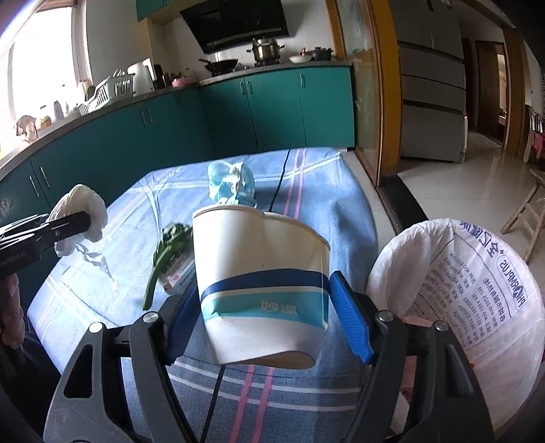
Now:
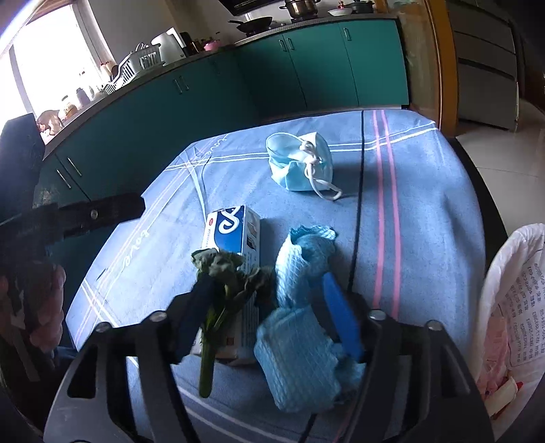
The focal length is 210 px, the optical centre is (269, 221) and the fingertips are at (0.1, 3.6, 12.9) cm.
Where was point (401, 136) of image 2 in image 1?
[312, 166]
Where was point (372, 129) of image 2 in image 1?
[292, 163]
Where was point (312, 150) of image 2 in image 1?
[238, 173]
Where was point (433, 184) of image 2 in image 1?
[330, 197]
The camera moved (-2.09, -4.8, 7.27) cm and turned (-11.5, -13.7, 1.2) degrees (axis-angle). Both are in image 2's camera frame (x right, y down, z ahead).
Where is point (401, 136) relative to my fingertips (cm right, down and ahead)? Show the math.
In image 1: (312, 166)
Lens distortion: too large to triangulate
Depth by eye ~ 20.3 cm
Right of the camera ~ 15.9 cm
Down from the camera ~ -10.3 cm
From the fingertips = (right, down, depth) - fingertips = (15.9, -10.3, 20.3) - (0.1, 3.6, 12.9) = (15.8, -13.9, 7.4) cm
Would closing now pinch that exact spot? no
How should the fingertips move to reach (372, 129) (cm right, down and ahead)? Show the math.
In image 1: (292, 163)
Lens distortion: too large to triangulate
Depth by eye ~ 24.5 cm
Right of the camera ~ 14.1 cm
Down from the camera ~ -12.7 cm
From the fingertips = (right, down, depth) - fingertips = (14.1, -12.7, 24.5) - (0.1, 3.6, 12.9) = (14.0, -16.3, 11.6) cm
Would closing now pinch that exact spot? no
